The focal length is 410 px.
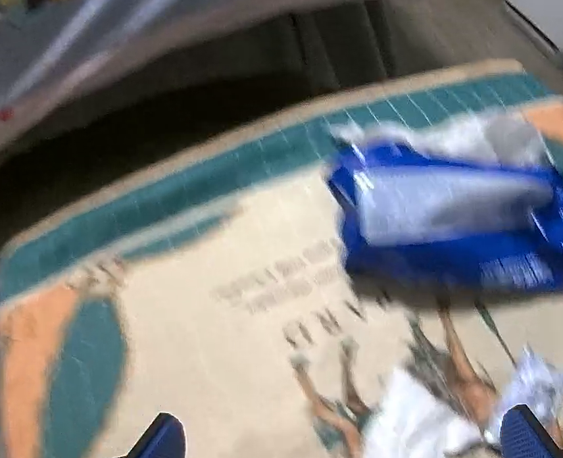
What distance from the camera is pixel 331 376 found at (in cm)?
19.6

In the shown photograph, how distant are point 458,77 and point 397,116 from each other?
0.09m

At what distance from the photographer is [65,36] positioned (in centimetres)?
42.1

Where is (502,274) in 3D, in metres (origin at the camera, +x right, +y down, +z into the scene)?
(0.117, 0.021, 0.192)

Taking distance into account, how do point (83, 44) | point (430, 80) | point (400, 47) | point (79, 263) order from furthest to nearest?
point (400, 47)
point (83, 44)
point (430, 80)
point (79, 263)

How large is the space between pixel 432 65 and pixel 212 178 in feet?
2.23

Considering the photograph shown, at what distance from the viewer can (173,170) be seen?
0.967ft

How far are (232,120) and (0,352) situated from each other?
0.56 m

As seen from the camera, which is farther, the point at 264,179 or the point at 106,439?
the point at 264,179

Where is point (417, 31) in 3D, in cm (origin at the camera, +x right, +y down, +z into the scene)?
(30.6, -49.9, 87.5)

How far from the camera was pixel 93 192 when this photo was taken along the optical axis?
0.67 m

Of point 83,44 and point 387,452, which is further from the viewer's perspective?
point 83,44

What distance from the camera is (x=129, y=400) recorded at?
7.98 inches

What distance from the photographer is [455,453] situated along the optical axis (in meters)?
0.16

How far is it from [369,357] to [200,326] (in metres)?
0.10

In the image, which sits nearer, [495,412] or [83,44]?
[495,412]

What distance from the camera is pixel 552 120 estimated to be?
284 mm

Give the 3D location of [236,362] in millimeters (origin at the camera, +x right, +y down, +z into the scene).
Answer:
(-25, 70, 208)

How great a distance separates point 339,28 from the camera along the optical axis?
0.47 meters

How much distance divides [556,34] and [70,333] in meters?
1.06

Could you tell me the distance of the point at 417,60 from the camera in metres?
0.78

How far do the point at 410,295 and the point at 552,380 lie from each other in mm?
93

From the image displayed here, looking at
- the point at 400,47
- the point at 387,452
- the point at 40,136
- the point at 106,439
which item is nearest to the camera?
the point at 387,452
